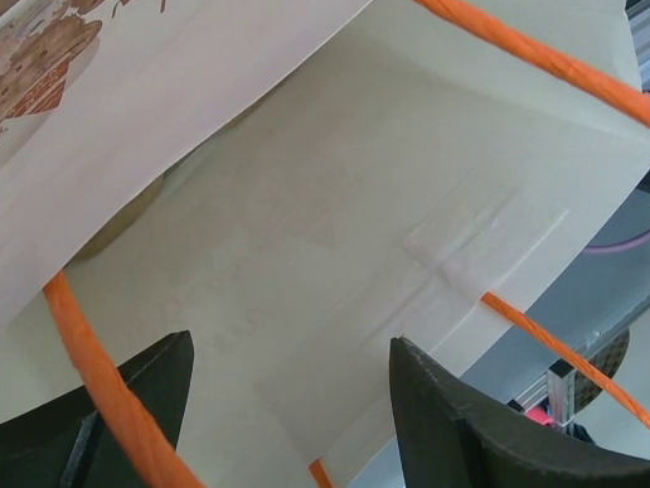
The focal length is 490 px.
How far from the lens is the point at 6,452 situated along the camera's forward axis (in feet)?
0.19

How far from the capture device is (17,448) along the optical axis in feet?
0.20

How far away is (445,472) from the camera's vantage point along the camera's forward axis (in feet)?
0.29

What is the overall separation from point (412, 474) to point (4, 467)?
8.6cm

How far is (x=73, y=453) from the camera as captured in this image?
7.4 centimetres

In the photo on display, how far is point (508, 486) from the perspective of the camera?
0.201 ft

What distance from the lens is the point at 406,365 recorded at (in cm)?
12.2

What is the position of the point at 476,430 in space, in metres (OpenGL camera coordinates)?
(0.023, -0.028, -0.074)

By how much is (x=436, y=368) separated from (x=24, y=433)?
0.07 m

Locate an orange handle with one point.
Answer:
(110,404)

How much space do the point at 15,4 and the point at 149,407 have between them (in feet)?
0.87

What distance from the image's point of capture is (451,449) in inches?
3.29

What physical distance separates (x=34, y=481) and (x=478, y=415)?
0.07m

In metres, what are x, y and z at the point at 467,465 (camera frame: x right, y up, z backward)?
(0.022, -0.034, -0.076)

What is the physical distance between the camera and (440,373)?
98mm
